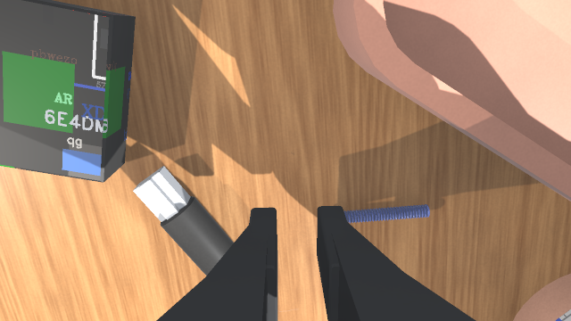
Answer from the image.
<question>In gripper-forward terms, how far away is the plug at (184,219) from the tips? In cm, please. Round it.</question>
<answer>1 cm</answer>
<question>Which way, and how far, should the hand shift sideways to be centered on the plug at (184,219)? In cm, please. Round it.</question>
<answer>left by 4 cm</answer>
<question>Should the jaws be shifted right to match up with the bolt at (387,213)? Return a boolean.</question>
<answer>true</answer>
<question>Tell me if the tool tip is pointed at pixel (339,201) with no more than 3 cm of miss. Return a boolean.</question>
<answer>true</answer>
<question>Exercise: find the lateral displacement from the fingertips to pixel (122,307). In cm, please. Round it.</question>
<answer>left by 7 cm</answer>
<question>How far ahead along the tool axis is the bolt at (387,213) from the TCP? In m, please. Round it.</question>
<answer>0.02 m</answer>
